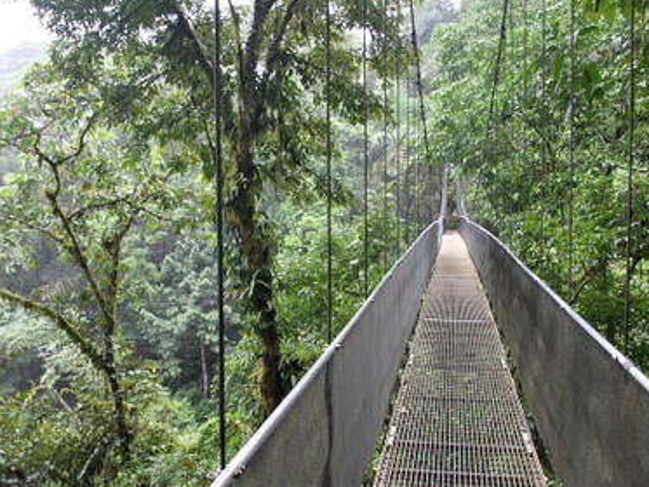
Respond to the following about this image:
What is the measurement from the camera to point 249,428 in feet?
17.6

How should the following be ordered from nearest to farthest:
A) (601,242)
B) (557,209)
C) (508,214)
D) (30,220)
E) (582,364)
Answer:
1. (582,364)
2. (601,242)
3. (30,220)
4. (557,209)
5. (508,214)

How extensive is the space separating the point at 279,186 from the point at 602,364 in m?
4.53

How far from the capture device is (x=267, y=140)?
18.4ft

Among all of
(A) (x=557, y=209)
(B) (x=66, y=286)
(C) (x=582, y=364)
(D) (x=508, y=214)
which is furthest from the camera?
(B) (x=66, y=286)

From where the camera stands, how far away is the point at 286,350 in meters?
5.26

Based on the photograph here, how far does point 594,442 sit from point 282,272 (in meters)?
6.17

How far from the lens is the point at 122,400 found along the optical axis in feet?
17.6

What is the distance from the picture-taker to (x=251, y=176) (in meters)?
4.93

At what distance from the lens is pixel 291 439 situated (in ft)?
3.43

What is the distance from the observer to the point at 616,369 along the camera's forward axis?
1.18 meters

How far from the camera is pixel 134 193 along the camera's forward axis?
230 inches

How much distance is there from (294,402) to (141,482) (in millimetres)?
4423

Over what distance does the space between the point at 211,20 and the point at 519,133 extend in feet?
13.8

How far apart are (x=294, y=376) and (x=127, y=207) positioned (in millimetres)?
2405

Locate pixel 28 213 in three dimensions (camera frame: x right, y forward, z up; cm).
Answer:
(-271, 544, 28)

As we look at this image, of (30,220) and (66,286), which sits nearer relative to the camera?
(30,220)

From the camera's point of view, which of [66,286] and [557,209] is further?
[66,286]

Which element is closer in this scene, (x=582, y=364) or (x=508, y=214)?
(x=582, y=364)

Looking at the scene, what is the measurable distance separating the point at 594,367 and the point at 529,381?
114 cm

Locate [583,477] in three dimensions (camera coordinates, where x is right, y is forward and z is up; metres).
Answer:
(0.61, 1.42, -0.55)

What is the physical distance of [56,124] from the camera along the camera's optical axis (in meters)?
5.44

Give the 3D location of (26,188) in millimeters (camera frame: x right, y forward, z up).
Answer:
(-2730, 5452, 499)
